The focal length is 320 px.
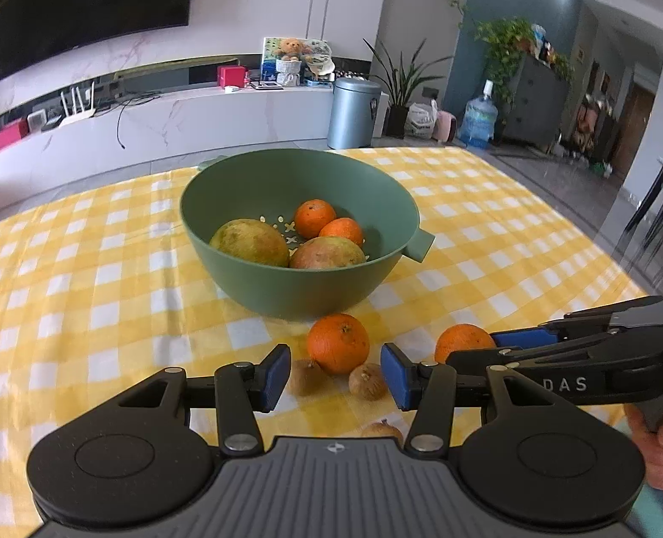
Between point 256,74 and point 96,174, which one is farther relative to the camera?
point 256,74

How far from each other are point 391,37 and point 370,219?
6.859 ft

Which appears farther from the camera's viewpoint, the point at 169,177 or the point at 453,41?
the point at 453,41

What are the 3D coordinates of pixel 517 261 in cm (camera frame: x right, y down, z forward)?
(24.1, -1.1, 36.1)

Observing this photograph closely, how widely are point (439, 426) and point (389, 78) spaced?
7.309 feet

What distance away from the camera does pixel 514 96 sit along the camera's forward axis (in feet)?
6.95

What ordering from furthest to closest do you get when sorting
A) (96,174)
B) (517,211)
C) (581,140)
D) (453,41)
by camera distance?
(581,140) → (453,41) → (96,174) → (517,211)

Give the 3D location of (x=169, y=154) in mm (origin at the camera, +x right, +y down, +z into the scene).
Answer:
(-823, -586, 1381)

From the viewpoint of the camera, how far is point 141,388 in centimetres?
7.5

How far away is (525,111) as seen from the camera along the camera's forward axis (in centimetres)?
230.0

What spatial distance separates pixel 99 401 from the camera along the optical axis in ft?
0.55

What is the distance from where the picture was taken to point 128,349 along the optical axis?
0.671 ft

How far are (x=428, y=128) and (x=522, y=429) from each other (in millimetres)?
2322

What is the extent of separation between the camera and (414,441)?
0.06 meters

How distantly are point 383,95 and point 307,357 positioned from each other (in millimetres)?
1847

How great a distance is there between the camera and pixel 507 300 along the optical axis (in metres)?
0.30

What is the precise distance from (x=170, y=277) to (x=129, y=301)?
4.7 cm

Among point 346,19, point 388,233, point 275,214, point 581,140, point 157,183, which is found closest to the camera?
point 388,233

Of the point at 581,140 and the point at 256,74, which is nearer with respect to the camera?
the point at 256,74

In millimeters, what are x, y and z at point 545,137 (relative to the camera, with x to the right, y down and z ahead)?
(2382, -1486, 2719)

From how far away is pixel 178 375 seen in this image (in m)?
0.09

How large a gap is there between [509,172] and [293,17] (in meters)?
1.78

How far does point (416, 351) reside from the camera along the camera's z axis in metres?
0.24
